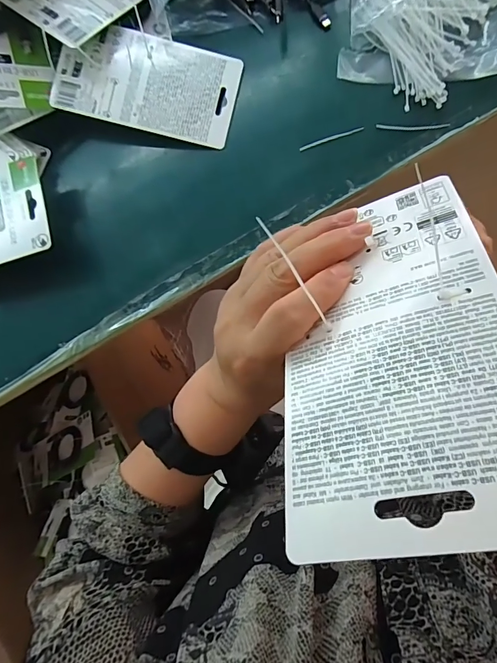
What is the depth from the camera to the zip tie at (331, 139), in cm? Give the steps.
Edges: (299, 149), (364, 127)
True size across the view: about 7.0 cm
Size in the image = sqrt((364 - 299)^2 + (149 - 127)^2) = 69 px
Focal length: about 370 px
Distance from the camera = focal length * true size / size in the image = 370 * 7.0 / 69 = 37.5 cm
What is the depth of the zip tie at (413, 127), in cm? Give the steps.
Edges: (375, 127), (448, 127)
True size across the view: about 7.3 cm
Size in the image = 448 - 375 = 73 px
Distance from the camera = focal length * true size / size in the image = 370 * 7.3 / 73 = 37.0 cm
